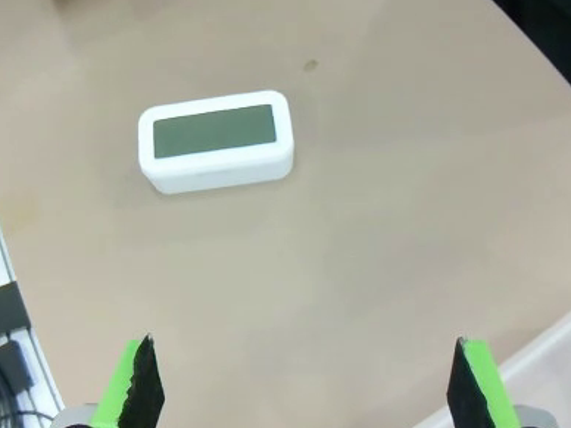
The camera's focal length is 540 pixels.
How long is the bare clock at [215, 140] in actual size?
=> approximately 12.4 cm
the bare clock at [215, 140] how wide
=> approximately 7.1 cm
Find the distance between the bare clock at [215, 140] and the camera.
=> approximately 41.9 cm
